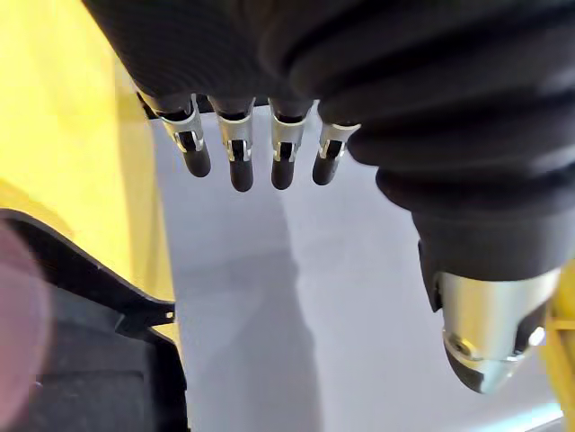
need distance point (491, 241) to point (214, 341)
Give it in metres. 0.629 metres
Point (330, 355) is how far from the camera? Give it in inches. 23.8 inches
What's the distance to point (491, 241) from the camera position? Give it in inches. 3.0 inches
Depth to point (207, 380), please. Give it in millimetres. 586 millimetres
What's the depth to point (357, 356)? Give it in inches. 23.9 inches
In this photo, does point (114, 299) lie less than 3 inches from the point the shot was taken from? No
